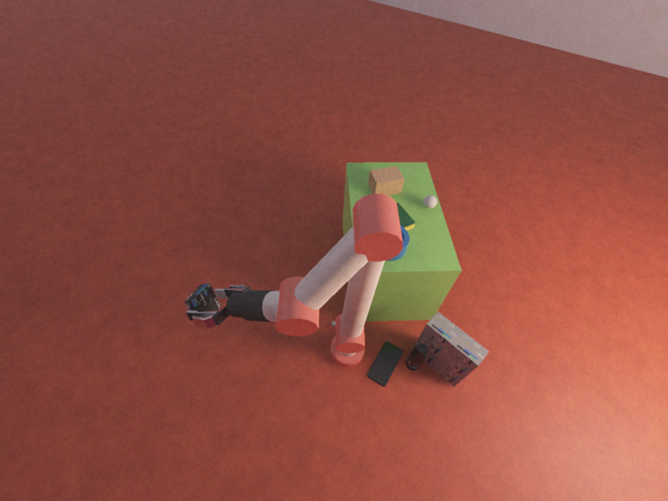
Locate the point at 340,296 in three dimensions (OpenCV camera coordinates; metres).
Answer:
(0.023, 0.173, 1.231)

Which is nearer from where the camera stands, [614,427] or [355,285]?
[355,285]

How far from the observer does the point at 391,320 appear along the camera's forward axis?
1.17m

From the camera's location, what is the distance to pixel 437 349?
3.237 feet

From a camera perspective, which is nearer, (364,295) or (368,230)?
(368,230)

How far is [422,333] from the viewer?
99.5 centimetres

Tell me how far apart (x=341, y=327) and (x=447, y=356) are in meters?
0.33

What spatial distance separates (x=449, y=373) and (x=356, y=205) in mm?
689

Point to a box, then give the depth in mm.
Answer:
(386,180), 1058 mm

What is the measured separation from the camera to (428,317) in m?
1.17

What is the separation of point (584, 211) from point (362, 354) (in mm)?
1276

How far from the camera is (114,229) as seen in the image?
140.1 cm

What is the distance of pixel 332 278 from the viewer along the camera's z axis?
2.020ft

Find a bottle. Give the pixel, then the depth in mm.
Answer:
[416,357], 995 mm

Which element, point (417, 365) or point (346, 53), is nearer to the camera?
point (417, 365)

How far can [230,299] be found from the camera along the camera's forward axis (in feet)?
2.48

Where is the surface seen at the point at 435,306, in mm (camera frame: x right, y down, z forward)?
(339, 189, 1103)

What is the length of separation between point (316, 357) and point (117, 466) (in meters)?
0.61

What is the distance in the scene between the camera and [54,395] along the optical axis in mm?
1002
